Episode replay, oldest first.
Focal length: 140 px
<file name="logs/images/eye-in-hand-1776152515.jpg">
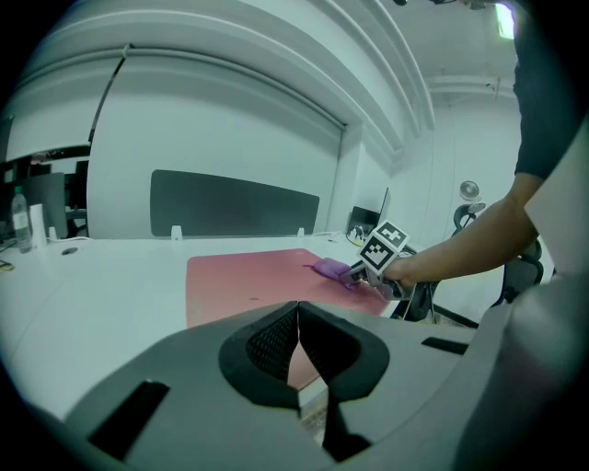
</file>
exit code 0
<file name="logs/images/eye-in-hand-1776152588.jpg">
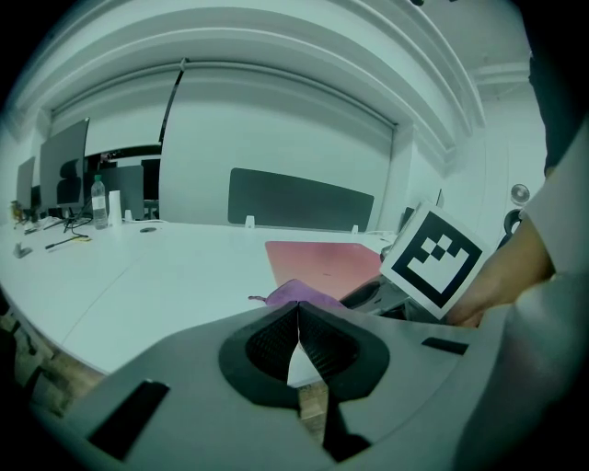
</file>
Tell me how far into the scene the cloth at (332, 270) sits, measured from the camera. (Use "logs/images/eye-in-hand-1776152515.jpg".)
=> 382 mm
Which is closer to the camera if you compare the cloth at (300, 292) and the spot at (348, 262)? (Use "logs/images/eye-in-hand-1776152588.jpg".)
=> The cloth at (300, 292)
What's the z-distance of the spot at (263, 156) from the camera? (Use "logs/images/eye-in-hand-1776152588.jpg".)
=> 752 mm
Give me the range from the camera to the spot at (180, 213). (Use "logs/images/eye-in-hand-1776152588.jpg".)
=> 697 mm
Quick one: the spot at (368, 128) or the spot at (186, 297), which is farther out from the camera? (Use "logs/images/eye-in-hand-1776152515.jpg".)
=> The spot at (368, 128)
